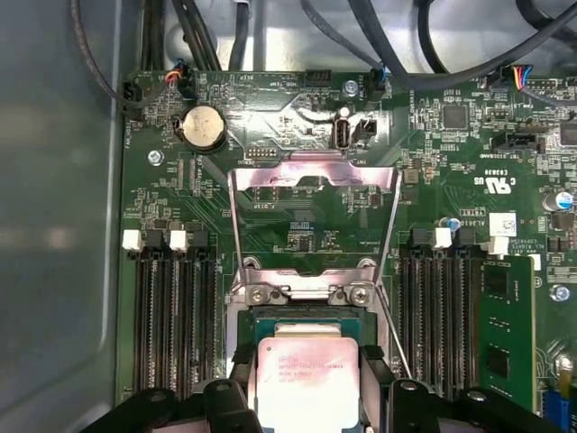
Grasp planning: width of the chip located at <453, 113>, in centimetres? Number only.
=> 1.2
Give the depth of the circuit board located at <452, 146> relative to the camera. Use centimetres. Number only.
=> 17.4
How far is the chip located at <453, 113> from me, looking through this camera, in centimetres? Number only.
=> 17.5
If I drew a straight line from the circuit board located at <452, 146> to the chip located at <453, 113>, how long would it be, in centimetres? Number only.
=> 1.7
